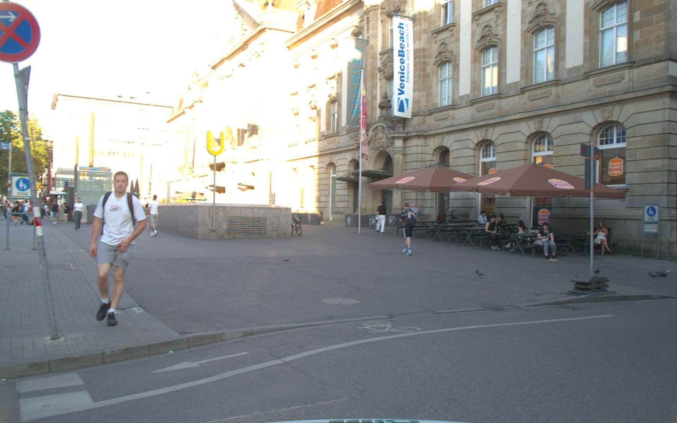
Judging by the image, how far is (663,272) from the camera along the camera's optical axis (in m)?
16.6

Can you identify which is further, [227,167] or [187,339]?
[227,167]

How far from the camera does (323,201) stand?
4837 cm

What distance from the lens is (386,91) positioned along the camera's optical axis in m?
40.2

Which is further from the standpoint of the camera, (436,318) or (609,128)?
(609,128)

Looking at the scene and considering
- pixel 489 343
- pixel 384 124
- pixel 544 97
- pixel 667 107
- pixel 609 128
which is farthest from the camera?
pixel 384 124

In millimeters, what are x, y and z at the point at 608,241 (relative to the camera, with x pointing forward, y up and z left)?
(22316, -1258, -10355)

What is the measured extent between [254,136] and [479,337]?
52253 millimetres

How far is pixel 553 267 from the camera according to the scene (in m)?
17.2

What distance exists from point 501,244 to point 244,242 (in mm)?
10889

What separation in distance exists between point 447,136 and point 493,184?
12.1 meters

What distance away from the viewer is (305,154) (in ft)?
168

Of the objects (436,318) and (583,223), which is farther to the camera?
(583,223)

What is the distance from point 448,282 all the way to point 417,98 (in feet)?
81.8

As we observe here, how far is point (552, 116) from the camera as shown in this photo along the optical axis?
1071 inches

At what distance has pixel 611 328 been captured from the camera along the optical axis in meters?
8.19

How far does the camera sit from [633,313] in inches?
375

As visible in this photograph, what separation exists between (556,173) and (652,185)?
3847 mm

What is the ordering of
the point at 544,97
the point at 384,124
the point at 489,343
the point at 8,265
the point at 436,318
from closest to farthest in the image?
the point at 489,343
the point at 436,318
the point at 8,265
the point at 544,97
the point at 384,124

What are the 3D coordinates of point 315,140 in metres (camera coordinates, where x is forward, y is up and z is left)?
(50.00, 5.62, 2.48)

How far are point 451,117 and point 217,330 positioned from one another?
2871cm

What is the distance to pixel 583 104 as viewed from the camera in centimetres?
2541

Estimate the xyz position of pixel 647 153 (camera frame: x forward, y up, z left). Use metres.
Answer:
(23.01, 2.10, -12.25)
